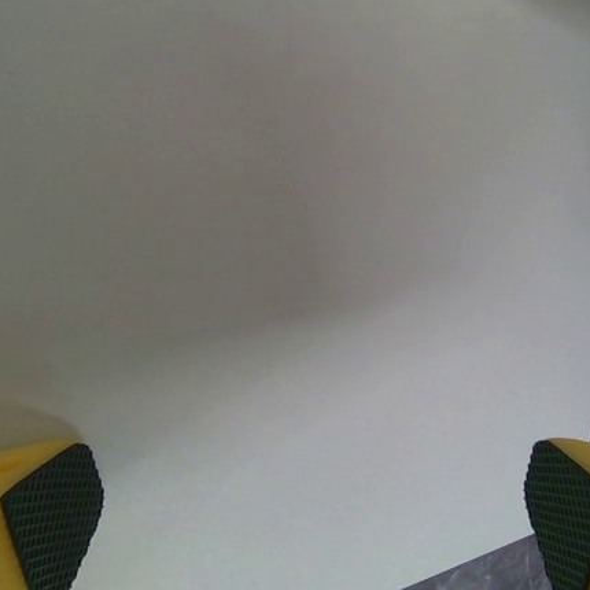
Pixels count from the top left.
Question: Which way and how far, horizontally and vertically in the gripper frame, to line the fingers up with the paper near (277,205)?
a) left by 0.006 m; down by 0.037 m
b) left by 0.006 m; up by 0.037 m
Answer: b

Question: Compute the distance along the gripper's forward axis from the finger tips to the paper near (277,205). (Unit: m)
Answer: 0.027 m

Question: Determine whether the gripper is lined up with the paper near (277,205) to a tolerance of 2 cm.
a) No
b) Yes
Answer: a

